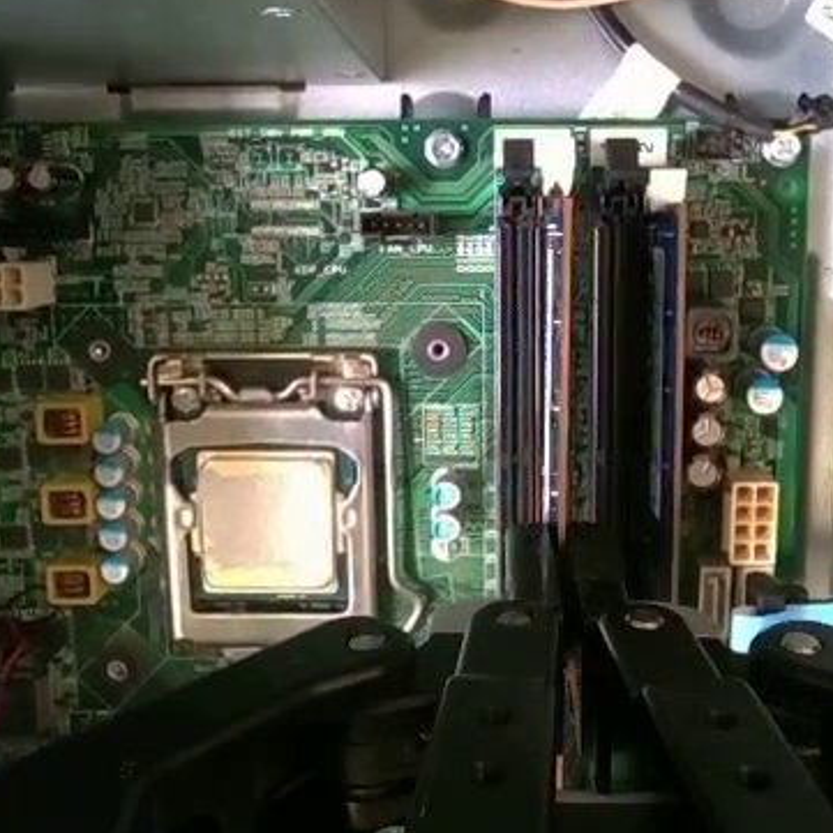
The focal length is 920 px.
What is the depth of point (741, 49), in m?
0.20
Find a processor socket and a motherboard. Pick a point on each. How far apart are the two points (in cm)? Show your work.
Processor socket: at (266, 536), depth: about 20.1 cm
Motherboard: at (123, 402), depth: about 20.1 cm
Offset in the image plane: about 4.3 cm
Depth offset = 20.1 - 20.1 = 0.0 cm
Distance = sqrt(offset in the image plane^2 + depth offset^2) = sqrt(4.3^2 + 0.0^2) = 4.3 cm
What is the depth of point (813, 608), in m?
0.19
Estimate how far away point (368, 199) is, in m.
0.20
